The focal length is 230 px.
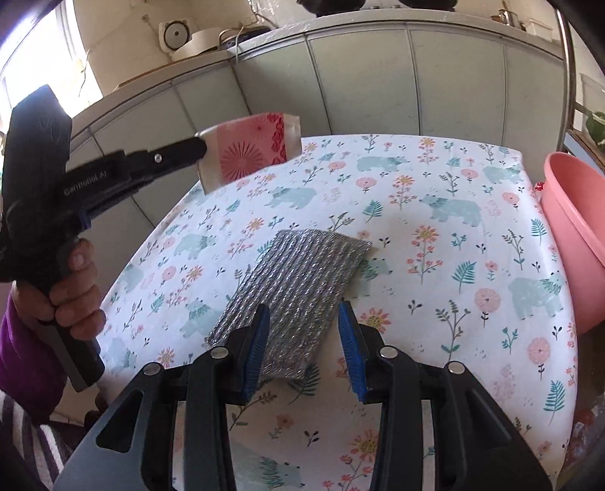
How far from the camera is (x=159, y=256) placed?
0.267 meters

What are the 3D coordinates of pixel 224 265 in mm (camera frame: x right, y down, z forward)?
(-79, 16, 222)

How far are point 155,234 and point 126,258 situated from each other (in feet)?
1.328

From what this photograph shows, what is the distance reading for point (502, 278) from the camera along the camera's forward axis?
5.22 inches

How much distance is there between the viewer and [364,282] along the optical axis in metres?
0.171

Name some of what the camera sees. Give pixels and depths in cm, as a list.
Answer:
- silver glittery pouch [295,287]: 17.5 cm
- table [454,264]: 15.6 cm

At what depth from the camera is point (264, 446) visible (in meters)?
0.103

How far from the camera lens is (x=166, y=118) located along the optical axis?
600 millimetres

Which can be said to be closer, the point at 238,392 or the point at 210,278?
the point at 238,392

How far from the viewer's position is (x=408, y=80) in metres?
0.654

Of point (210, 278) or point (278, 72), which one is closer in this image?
point (210, 278)

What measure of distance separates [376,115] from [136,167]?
3.197 feet

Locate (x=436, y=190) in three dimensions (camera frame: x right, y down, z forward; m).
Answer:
(0.141, -0.063, 0.215)

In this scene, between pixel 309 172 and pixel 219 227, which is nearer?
pixel 219 227

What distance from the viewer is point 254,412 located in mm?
121

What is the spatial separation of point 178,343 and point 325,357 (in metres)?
0.129

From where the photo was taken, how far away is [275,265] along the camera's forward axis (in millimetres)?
196

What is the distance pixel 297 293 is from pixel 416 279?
9.0 cm
